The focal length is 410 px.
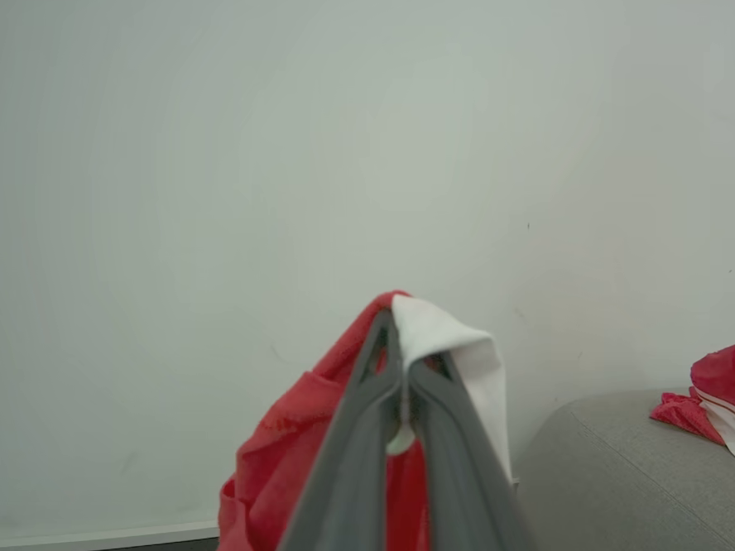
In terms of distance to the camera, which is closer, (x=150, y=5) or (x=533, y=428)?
(x=150, y=5)

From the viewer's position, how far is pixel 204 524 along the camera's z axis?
65.6cm

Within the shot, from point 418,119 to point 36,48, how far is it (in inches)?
18.44

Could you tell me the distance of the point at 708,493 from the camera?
0.427 metres

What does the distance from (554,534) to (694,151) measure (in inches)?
28.84

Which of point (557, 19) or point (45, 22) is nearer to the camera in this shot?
point (45, 22)

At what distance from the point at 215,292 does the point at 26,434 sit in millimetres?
326

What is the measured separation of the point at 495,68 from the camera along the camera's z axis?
0.599m

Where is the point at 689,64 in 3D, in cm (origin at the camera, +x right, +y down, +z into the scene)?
(57.1, -37.8, 67.4)

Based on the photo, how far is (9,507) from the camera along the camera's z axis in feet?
1.893

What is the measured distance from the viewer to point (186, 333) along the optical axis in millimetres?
583

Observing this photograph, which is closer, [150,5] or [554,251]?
[150,5]

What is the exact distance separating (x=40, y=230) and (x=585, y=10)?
83.0 cm

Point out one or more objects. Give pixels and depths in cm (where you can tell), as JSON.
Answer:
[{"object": "red garment", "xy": [293, 444]}, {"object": "seat", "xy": [649, 485], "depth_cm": 46.6}]

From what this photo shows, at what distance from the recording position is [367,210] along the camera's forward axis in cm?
60.5

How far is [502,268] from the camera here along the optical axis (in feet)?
2.250

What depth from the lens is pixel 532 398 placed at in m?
0.776

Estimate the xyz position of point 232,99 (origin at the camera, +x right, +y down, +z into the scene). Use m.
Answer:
(-0.173, -0.225, 0.529)
